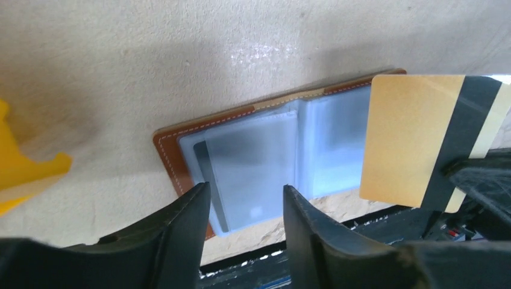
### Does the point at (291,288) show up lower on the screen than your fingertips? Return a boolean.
True

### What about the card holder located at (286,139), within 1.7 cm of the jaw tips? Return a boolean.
False

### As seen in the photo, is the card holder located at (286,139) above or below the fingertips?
Above

